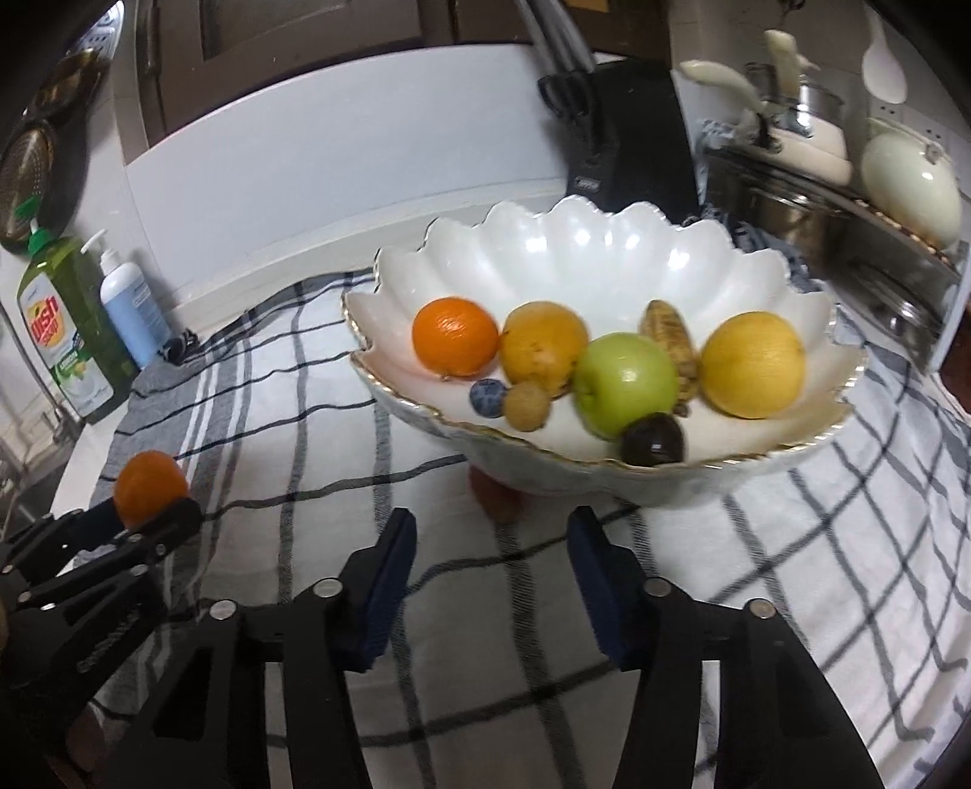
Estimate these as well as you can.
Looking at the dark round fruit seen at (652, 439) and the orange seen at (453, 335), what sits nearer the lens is the dark round fruit.
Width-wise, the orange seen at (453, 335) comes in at 4.5 centimetres.
